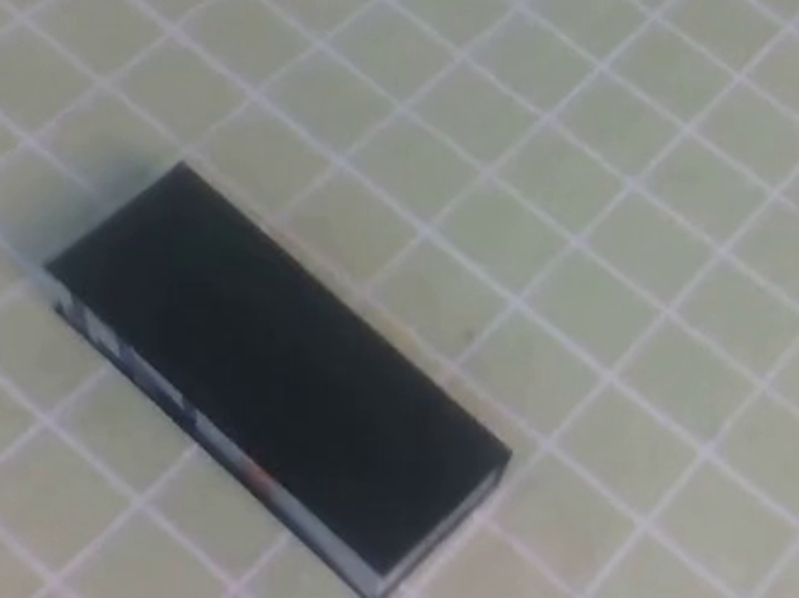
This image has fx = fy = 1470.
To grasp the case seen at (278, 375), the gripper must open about 2.9 in.
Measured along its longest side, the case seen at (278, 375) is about 6.8 in.
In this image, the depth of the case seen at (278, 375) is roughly 20.8 in.
